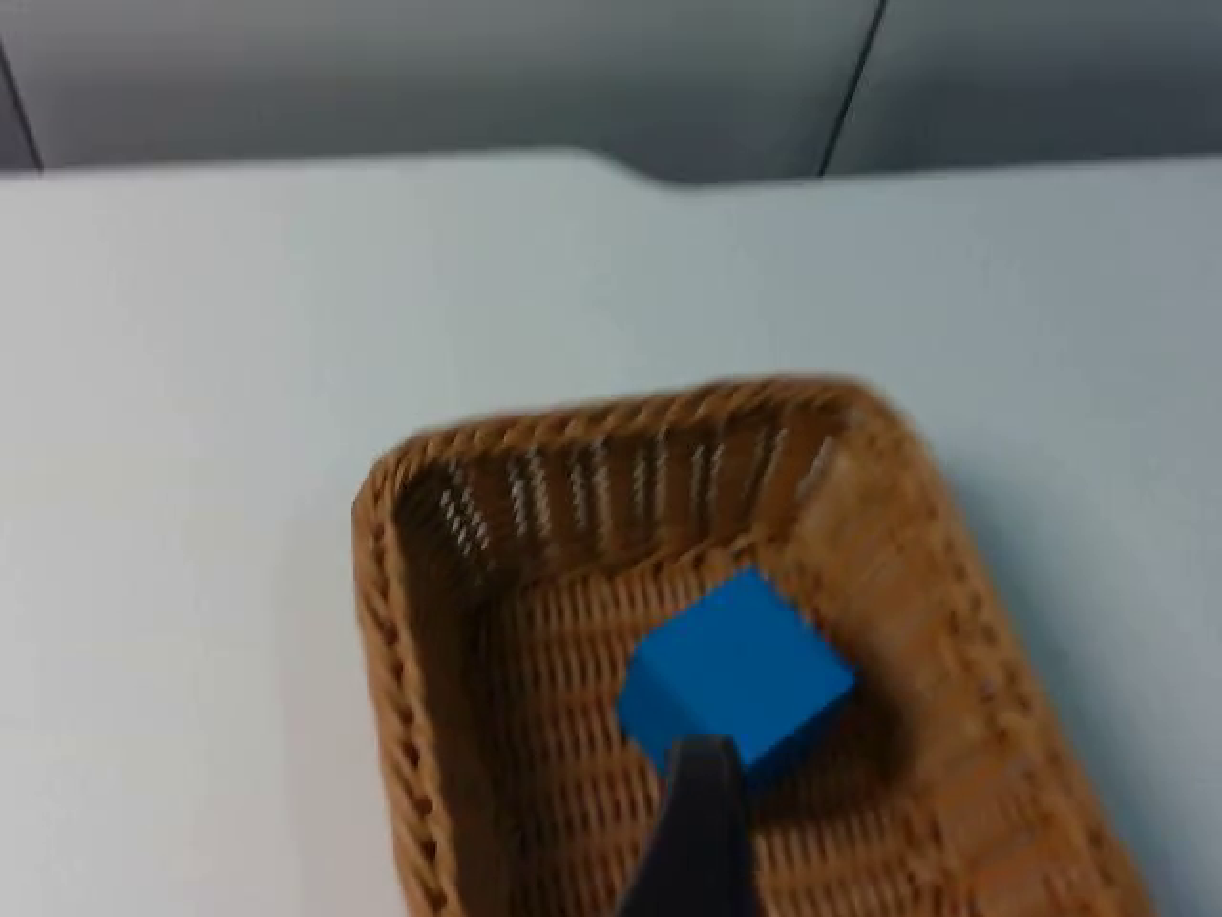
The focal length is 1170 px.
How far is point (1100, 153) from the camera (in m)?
0.690
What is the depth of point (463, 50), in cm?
55.2
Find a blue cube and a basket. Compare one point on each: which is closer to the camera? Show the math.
Blue cube: at (736, 667), depth ~ 36.2 cm
Basket: at (527, 543), depth ~ 42.8 cm
Depths: 36.2 < 42.8
Answer: blue cube
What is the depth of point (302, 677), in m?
0.411
